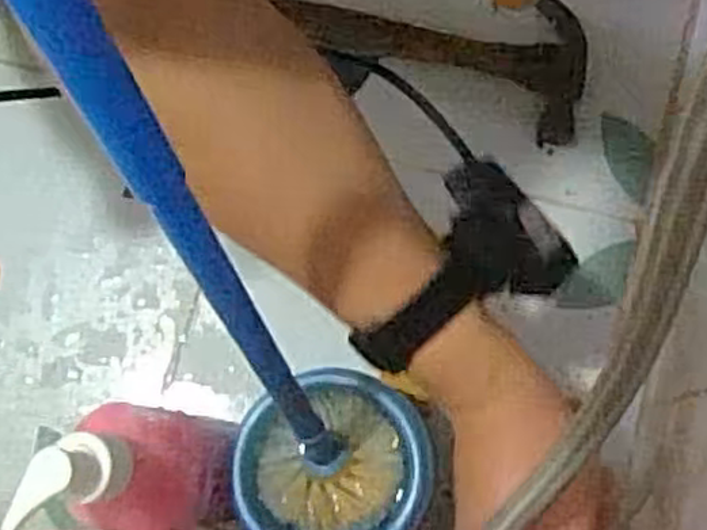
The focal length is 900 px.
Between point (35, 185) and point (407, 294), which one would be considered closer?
point (407, 294)

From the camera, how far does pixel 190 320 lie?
59.2 centimetres

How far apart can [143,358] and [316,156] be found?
0.270 meters

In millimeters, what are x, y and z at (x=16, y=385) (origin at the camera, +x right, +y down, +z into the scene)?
(-214, 77, 593)

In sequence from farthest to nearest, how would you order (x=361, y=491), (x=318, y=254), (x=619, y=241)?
(x=619, y=241) → (x=361, y=491) → (x=318, y=254)

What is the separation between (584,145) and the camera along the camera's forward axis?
592 millimetres

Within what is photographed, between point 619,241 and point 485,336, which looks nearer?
point 485,336

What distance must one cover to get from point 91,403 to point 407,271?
0.956ft

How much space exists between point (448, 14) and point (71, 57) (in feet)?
1.410

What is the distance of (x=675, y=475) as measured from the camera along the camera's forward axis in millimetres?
395

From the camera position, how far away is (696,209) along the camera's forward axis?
7.92 inches

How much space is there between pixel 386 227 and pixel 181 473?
6.63 inches

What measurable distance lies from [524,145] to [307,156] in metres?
0.264

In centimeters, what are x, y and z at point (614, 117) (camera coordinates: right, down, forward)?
(17.5, -9.9, 59.0)

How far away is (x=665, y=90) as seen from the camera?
1.929ft

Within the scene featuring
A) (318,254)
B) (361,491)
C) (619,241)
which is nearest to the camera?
(318,254)

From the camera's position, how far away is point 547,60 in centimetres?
60.5

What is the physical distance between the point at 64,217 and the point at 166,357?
0.116 meters

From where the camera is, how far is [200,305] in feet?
1.953

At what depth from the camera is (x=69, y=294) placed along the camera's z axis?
601 mm

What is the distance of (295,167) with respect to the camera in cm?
37.2

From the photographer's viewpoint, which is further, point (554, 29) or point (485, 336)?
point (554, 29)

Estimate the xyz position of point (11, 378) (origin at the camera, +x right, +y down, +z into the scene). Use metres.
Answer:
(-0.218, 0.073, 0.594)
